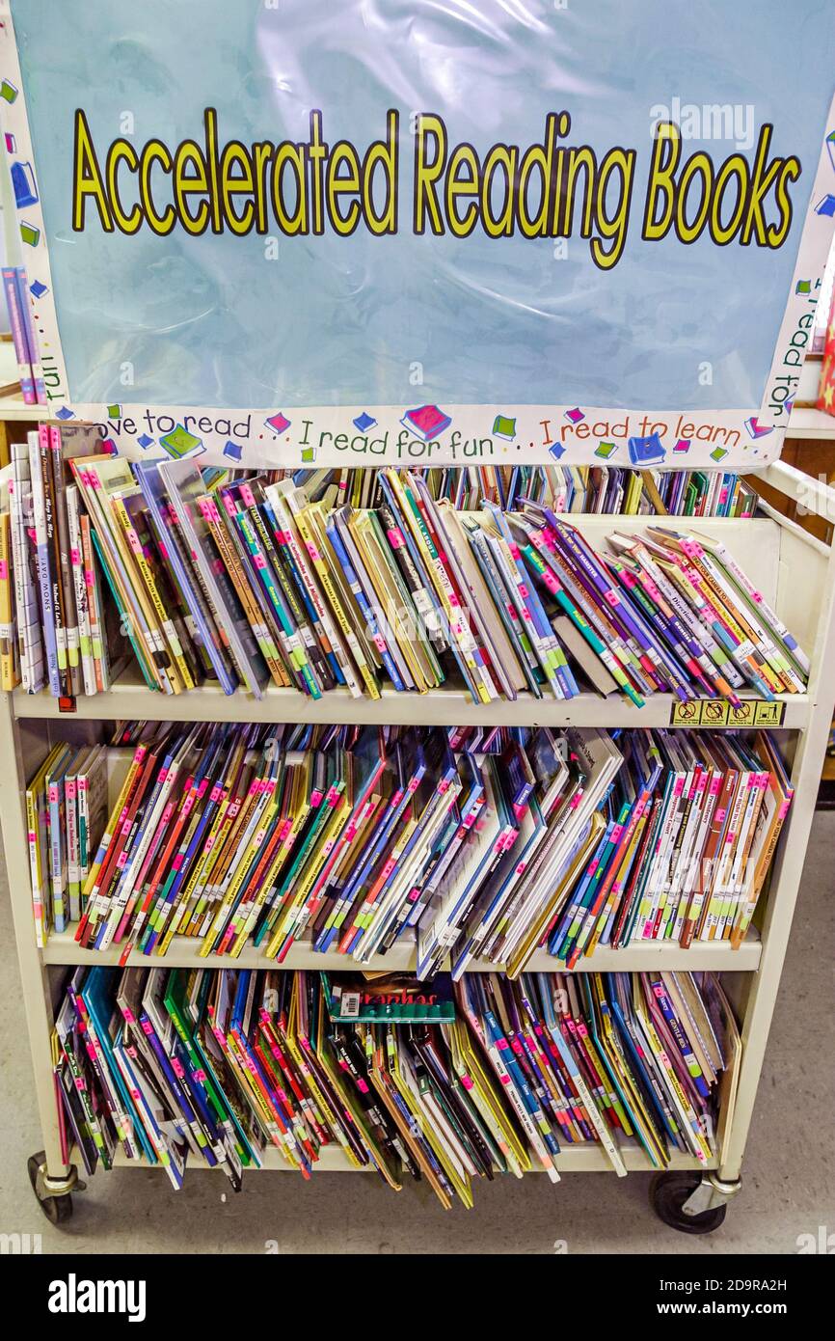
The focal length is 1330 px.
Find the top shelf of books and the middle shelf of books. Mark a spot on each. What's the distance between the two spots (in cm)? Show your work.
Top shelf of books: at (408, 710), depth ≈ 125.3 cm
Middle shelf of books: at (399, 842), depth ≈ 130.1 cm
Gap in the image plane ≈ 13.1 cm
Depth gap = 130.1 − 125.3 = 4.8 cm
Distance = √(gap in the image plane² + depth gap²) = √(13.1² + 4.8²) = 14.0 cm
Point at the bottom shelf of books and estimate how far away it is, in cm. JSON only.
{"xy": [392, 1075], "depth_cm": 138.2}
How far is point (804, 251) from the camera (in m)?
1.194
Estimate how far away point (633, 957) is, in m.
1.366
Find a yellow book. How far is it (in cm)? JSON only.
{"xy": [440, 585], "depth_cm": 121.0}
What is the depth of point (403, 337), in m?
1.226
